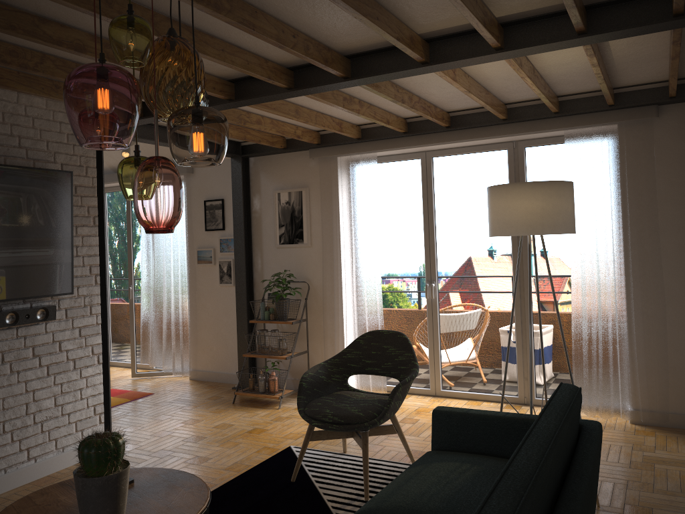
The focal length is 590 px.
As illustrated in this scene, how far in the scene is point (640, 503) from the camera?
3.13 metres

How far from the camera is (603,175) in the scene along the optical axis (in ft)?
14.8

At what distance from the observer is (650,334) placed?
4367 mm

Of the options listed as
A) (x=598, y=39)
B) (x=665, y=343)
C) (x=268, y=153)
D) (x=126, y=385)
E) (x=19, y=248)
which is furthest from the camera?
(x=126, y=385)

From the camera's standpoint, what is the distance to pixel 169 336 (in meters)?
6.61

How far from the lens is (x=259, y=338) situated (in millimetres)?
5561

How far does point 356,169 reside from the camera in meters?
5.51

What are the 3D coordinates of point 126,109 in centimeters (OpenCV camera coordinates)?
(-65, -37, 178)

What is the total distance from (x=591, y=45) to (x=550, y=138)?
202 cm

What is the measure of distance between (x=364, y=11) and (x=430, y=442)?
9.89 ft

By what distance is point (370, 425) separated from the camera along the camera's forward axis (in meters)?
3.37

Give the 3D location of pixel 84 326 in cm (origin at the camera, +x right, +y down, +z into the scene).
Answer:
(-182, 67, 417)

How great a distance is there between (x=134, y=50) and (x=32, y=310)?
260cm

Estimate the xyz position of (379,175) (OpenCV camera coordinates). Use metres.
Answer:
(0.36, -0.55, 5.70)

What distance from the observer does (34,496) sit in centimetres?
203

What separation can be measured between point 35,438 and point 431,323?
3.26m

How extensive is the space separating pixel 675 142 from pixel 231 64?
3.26 m

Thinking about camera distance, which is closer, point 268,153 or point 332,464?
point 332,464

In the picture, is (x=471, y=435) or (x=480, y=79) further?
(x=480, y=79)

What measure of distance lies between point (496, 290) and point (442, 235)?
69 cm

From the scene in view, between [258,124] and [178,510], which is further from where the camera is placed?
[258,124]

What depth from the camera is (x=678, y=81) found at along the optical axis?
13.7ft

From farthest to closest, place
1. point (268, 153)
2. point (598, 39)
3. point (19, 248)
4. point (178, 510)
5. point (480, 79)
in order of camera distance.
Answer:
point (268, 153), point (480, 79), point (19, 248), point (598, 39), point (178, 510)
